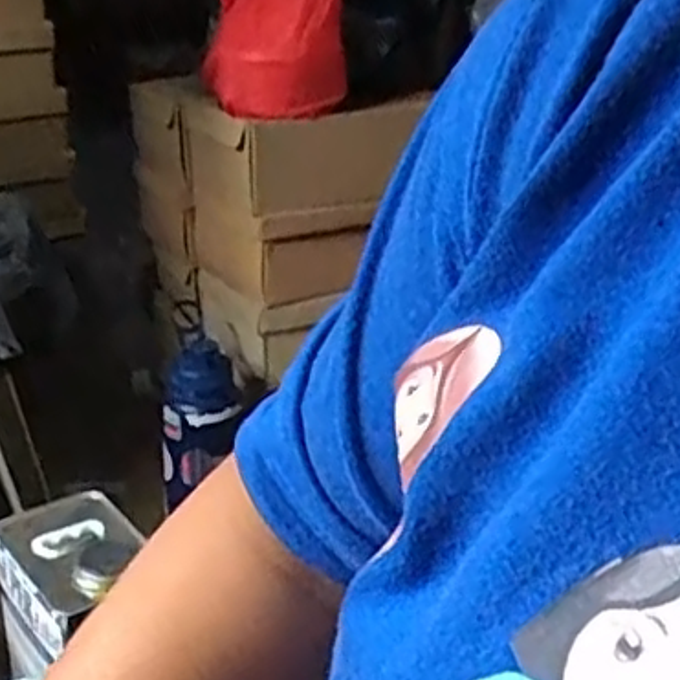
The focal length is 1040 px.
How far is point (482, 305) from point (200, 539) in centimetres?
17.2

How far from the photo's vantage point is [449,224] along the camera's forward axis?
0.258 metres

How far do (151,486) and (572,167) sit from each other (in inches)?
47.30

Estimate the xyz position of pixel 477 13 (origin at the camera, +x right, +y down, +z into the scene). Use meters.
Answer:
(0.163, -0.388, 1.244)

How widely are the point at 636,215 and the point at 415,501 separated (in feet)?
0.237

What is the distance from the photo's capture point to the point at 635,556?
7.10 inches

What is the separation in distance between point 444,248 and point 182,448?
2.970 feet

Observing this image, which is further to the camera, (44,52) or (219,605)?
(44,52)

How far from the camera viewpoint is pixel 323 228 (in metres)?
1.193

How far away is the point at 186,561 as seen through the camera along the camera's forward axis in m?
0.360

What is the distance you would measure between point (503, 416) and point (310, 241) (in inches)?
38.59

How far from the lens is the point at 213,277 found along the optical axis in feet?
4.106

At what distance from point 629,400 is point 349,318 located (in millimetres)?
136

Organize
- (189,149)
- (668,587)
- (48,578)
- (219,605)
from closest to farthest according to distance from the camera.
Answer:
1. (668,587)
2. (219,605)
3. (48,578)
4. (189,149)

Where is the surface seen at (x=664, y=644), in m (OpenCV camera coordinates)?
(0.054, 0.051, 0.173)

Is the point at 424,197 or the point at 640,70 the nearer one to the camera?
the point at 640,70

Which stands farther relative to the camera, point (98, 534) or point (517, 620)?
point (98, 534)

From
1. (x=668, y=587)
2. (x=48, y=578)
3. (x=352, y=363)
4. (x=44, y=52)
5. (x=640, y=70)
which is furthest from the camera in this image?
(x=44, y=52)

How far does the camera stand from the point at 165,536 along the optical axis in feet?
1.223

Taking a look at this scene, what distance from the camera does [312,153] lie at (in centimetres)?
115.7

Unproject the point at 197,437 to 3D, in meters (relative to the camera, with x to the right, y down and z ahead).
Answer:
(-0.155, 0.105, 1.119)

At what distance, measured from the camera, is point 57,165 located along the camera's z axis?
205.4 cm

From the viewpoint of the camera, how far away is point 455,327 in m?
0.246
